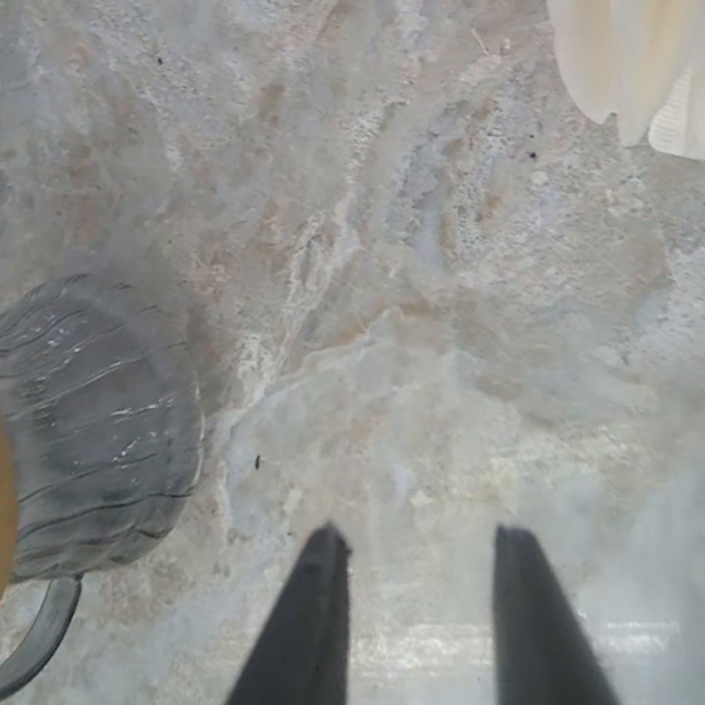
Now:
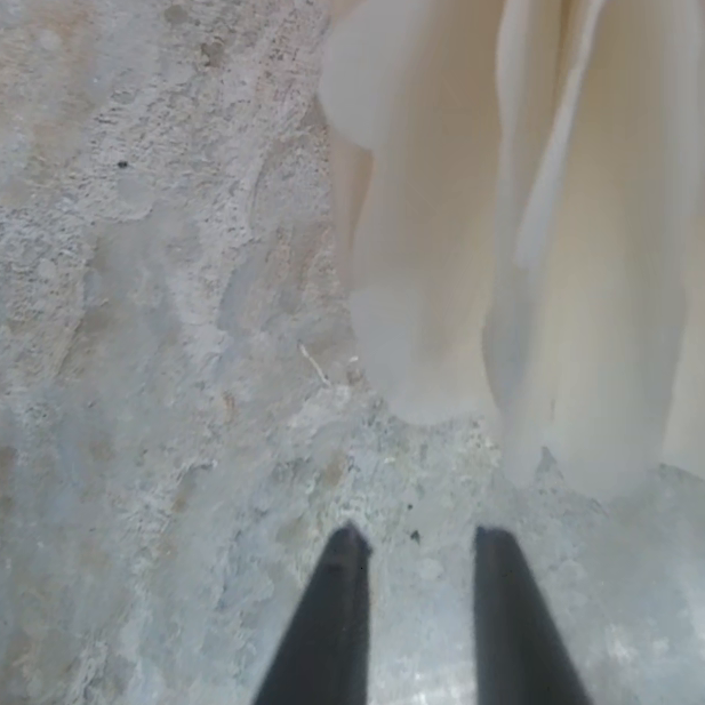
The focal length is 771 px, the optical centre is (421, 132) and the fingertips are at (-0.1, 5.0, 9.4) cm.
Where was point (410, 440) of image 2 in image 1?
[536, 93]
